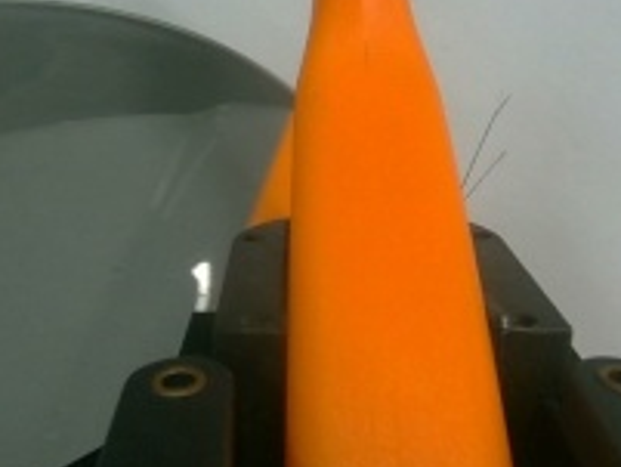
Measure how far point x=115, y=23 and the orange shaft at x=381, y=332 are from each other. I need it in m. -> It comes to 0.159 m.
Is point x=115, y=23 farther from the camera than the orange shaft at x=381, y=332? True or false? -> true
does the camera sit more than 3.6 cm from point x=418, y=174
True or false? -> true
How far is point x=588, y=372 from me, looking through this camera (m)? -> Roughly 0.073 m.
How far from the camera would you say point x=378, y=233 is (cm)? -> That's 8.4 cm.
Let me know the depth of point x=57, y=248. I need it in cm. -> Around 16.7 cm.
